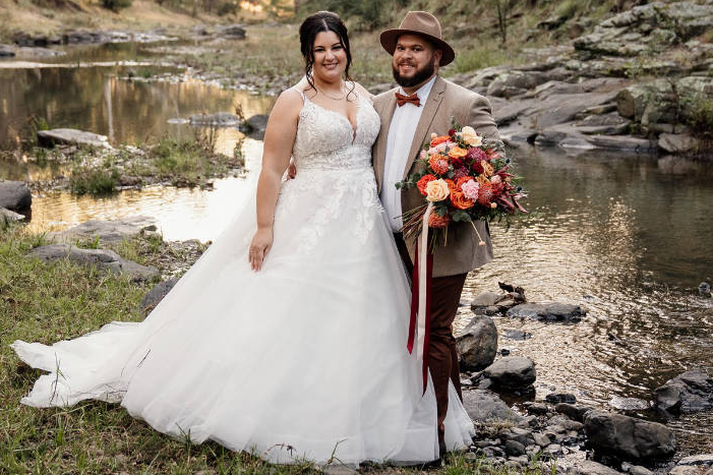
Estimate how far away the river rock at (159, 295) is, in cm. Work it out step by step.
Edge pixels: (178, 275), (142, 311)
Actual size ≈ 42.5 cm
Size in pixels = √((178 - 142)² + (311 - 275)²) = 51 px
Focal length ≈ 810 px
Depth = focal length · actual size / size in pixels = 810 · 42.5 / 51 = 675.0 cm
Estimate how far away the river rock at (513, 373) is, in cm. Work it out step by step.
Edge pixels: (484, 373), (535, 373)
Actual size ≈ 36.3 cm
Size in pixels = 535 - 484 = 51 px
Depth = focal length · actual size / size in pixels = 810 · 36.3 / 51 = 576.5 cm
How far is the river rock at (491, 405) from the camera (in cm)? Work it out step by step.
Edge pixels: (467, 413), (519, 415)
Actual size ≈ 33.4 cm
Size in pixels = √((519 - 467)² + (415 - 413)²) = 52 px
Depth = focal length · actual size / size in pixels = 810 · 33.4 / 52 = 520.3 cm
